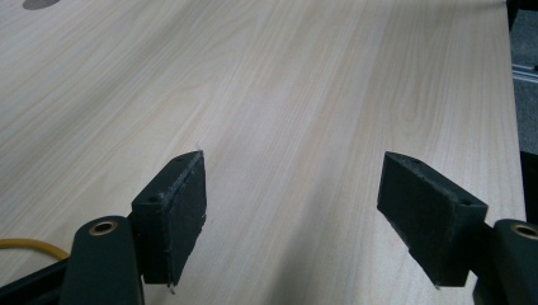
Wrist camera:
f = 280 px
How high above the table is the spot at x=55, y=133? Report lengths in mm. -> 0mm
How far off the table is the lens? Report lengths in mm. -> 162mm
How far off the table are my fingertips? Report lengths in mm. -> 63mm
